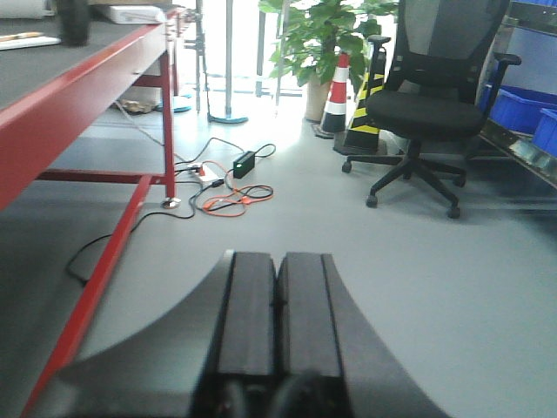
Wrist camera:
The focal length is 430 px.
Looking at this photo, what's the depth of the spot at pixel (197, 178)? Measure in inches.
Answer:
81.5 inches
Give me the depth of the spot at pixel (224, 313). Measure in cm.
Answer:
8.8 centimetres
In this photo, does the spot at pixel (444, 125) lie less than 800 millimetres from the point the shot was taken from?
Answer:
Nope
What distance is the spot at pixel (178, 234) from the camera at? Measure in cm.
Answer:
164.2 centimetres
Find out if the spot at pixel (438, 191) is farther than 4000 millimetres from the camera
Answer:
Nope
